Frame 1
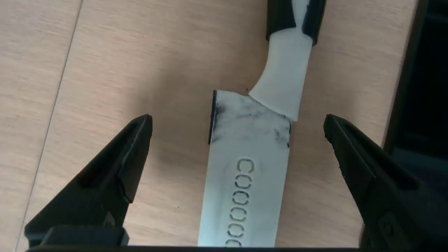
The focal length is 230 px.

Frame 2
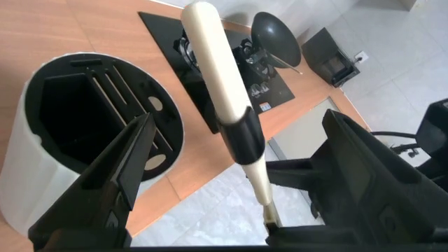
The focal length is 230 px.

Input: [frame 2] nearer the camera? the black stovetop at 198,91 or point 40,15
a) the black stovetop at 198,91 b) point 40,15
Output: b)
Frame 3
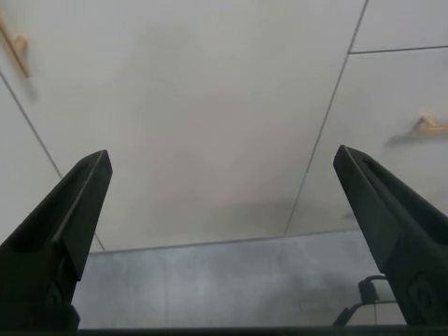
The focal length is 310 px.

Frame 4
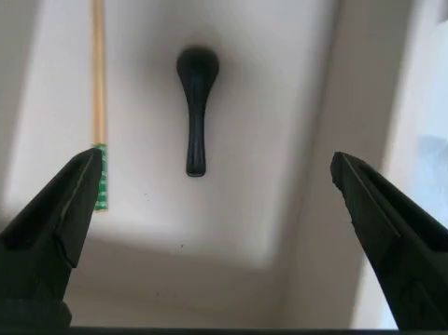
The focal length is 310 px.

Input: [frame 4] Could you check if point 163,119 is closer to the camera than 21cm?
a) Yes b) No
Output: b)
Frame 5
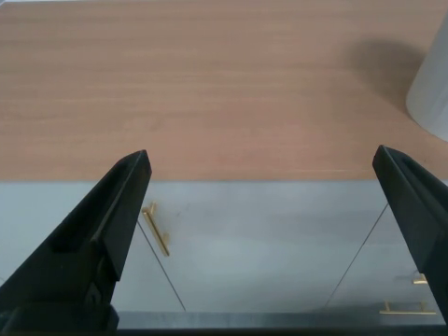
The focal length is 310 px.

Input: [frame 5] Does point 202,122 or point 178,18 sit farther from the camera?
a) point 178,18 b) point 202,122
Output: a)
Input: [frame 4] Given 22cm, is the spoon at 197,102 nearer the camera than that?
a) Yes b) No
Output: b)
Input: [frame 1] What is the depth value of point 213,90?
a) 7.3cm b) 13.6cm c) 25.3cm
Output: b)
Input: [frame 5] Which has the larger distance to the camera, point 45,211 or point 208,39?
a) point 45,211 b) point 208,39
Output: b)
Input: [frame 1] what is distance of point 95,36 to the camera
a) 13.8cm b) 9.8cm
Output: a)
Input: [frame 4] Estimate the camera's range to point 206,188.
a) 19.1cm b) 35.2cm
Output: b)
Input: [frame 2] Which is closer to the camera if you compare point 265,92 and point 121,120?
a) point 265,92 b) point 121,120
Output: b)
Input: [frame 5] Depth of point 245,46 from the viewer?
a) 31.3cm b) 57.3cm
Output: b)
